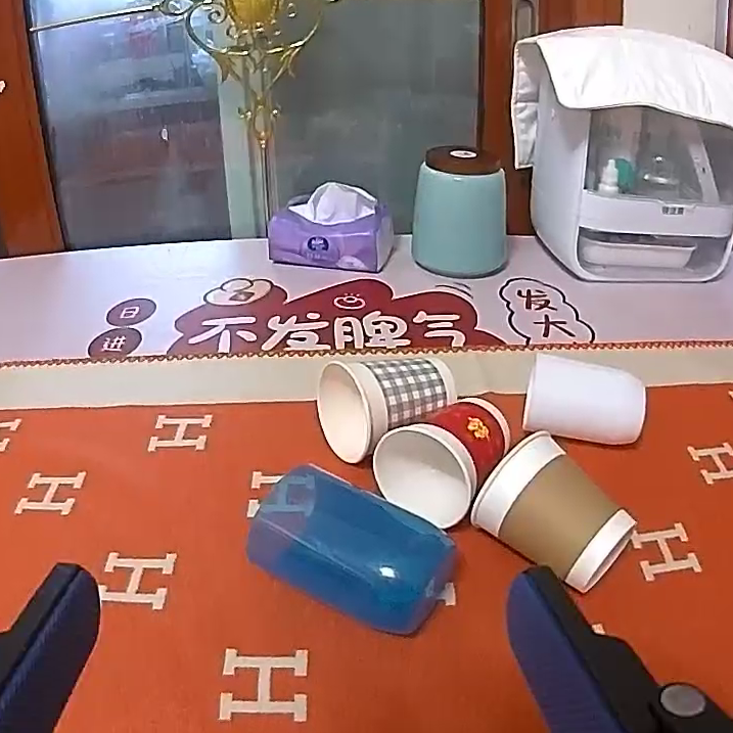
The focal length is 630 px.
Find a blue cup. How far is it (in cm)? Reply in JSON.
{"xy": [324, 536], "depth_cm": 34.3}
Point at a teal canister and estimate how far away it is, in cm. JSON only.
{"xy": [461, 240], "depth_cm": 69.3}
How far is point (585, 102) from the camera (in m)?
0.55
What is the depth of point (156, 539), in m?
0.41
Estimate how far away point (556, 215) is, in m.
0.70
